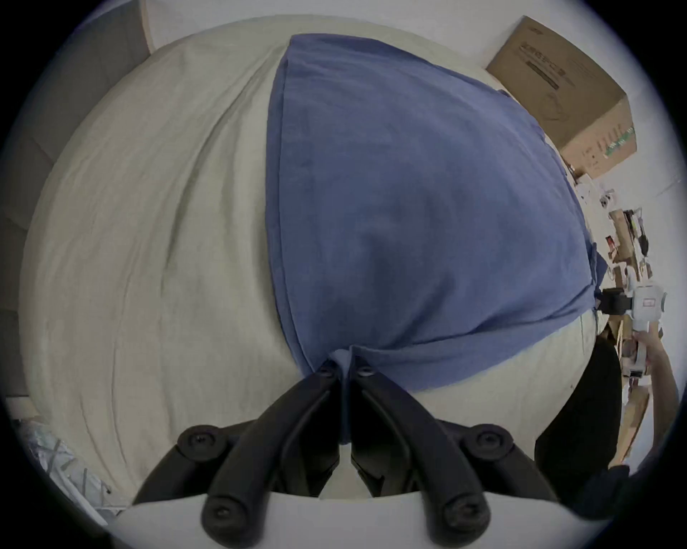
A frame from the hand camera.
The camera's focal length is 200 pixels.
**camera to the point at [375, 407] distance pls
Options: 13.1 centimeters | 3.6 centimeters | 1.9 centimeters | 6.8 centimeters**
6.8 centimeters

**How far away from the viewer does the point at [243, 148] sit?
Options: 4.3 centimeters | 7.0 centimeters | 11.4 centimeters**
11.4 centimeters

**What depth would a depth sensor at the camera report for the point at [380, 306]?
Options: 6.1 centimeters | 12.2 centimeters | 3.0 centimeters**
12.2 centimeters

